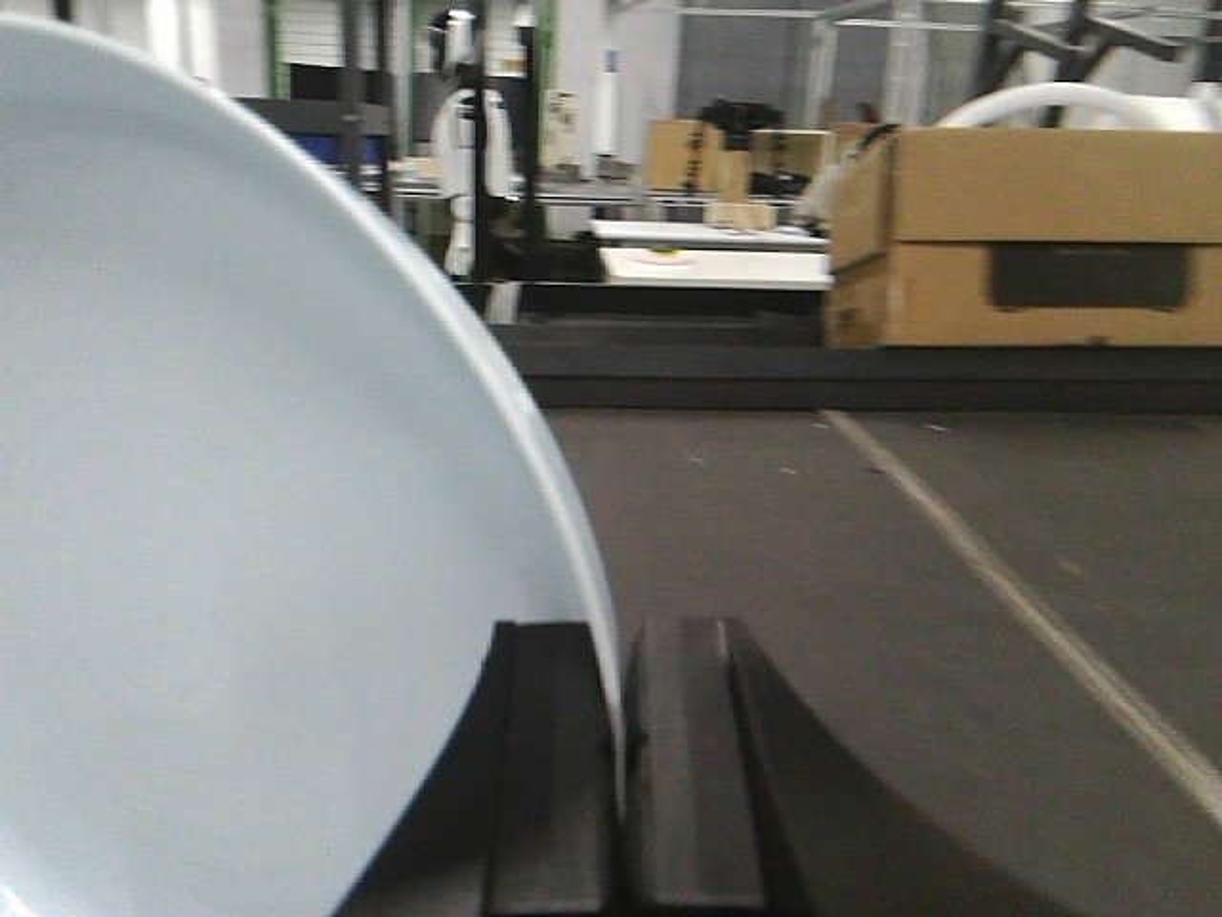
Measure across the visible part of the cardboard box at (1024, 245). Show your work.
True span ≈ 25.7 cm
Edges: (1024, 128), (1024, 344)
Span in pixels = 344 - 128 = 216 px
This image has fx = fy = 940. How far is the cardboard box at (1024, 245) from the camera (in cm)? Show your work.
Depth = focal length * true span / span in pixels = 940 * 25.7 / 216 = 111.8 cm
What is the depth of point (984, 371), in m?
1.192
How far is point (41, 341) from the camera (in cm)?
14.9
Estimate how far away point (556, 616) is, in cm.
12.5
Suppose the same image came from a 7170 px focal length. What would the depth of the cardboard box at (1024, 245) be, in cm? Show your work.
Depth = focal length * true span / span in pixels = 7170 * 25.7 / 216 = 853.1 cm
